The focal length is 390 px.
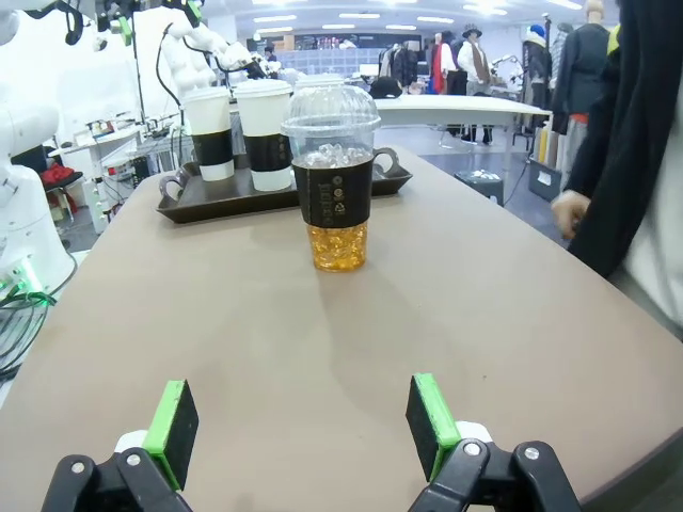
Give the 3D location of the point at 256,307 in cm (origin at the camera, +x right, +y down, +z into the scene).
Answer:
(-7.7, 3.7, 34.0)

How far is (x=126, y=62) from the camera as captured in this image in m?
1.93

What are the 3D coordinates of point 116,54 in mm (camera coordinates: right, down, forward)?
(-1431, -1345, 1895)

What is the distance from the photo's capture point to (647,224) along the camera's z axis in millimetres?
337

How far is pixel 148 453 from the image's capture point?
83 mm

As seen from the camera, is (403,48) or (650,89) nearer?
(650,89)

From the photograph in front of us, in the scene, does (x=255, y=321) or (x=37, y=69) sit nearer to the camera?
(x=255, y=321)

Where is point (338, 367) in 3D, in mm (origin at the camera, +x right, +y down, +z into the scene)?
(-2, 72, 271)

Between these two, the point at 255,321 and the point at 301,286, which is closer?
the point at 255,321

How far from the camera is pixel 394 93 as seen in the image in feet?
6.56

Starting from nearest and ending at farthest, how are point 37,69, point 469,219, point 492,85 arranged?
point 469,219 < point 37,69 < point 492,85

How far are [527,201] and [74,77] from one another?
347.4cm

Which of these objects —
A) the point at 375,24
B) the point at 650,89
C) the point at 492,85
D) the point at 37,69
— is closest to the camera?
the point at 650,89

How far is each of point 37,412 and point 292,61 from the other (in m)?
6.19

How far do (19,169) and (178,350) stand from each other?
0.59 meters

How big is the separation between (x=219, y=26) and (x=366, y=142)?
622.3cm

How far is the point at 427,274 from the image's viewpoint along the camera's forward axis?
1.238 ft

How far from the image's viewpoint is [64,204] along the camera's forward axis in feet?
10.22

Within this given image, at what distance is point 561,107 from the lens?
2230 mm

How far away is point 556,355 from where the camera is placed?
263 millimetres

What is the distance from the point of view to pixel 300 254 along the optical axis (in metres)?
0.42

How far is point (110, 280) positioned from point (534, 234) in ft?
1.70

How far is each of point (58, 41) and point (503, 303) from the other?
3217 mm
